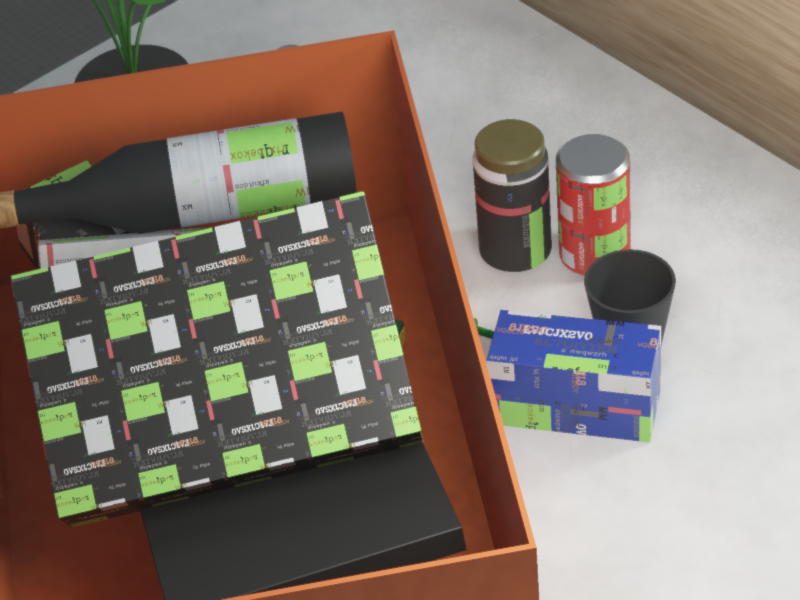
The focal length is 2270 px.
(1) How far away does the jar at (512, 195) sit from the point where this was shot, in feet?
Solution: 6.6 feet
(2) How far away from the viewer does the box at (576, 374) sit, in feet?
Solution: 6.2 feet
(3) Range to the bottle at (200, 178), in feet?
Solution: 6.2 feet
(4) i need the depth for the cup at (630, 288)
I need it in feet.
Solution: 6.6 feet
